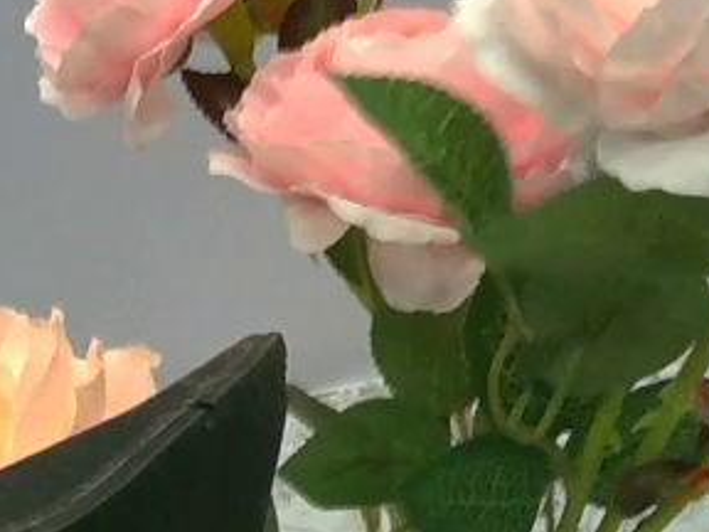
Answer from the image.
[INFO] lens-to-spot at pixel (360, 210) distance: 171 mm
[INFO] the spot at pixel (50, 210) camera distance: 581 mm
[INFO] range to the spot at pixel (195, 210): 593 mm
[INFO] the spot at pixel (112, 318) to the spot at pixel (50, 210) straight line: 85 mm
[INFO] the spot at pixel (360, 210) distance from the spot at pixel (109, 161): 421 mm
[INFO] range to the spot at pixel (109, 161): 567 mm
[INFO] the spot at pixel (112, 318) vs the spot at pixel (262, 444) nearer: the spot at pixel (262, 444)
